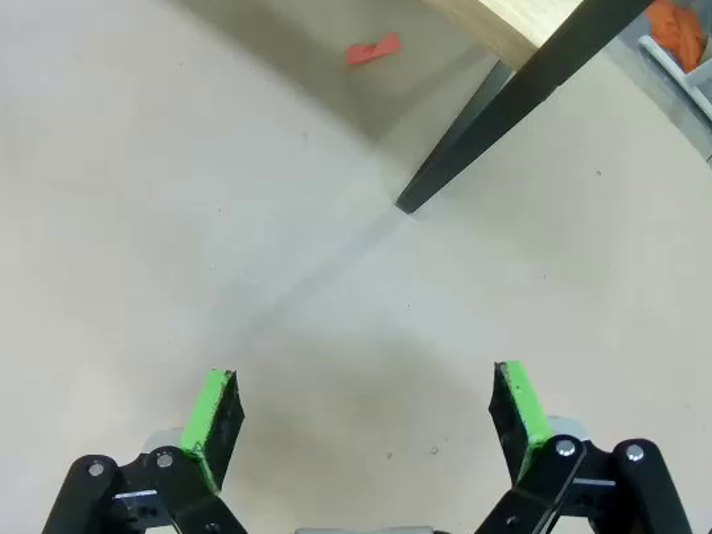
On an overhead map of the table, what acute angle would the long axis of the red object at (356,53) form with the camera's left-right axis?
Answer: ~25°
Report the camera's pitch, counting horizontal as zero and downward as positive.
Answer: ~80°
